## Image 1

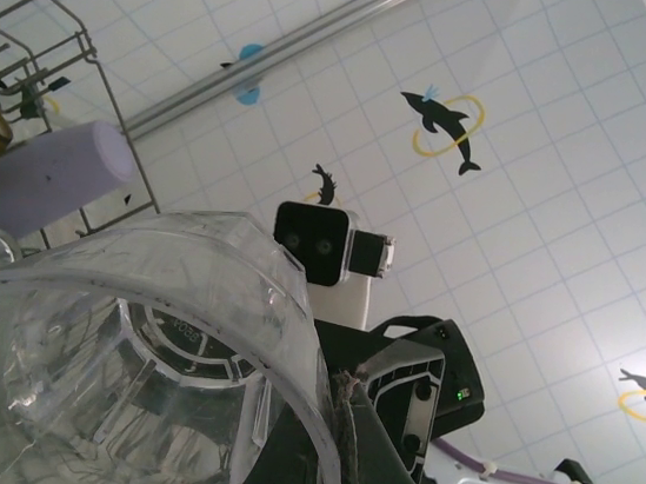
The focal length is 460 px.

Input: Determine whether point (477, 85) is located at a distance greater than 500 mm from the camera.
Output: yes
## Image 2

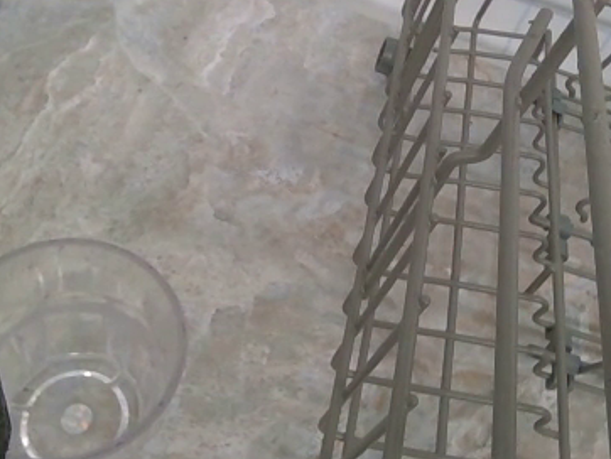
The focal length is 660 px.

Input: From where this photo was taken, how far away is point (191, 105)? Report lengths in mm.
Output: 425 mm
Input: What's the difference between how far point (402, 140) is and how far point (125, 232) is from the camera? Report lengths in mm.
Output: 58 mm
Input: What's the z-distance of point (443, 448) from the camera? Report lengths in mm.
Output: 337 mm
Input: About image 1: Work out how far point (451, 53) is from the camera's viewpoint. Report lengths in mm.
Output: 813 mm
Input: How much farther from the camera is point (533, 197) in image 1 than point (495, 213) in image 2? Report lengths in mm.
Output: 354 mm
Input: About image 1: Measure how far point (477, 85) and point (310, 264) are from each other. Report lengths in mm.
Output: 687 mm
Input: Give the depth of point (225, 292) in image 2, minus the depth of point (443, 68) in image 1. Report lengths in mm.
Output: -454 mm
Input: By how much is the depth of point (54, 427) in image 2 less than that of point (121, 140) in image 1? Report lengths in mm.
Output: 143 mm
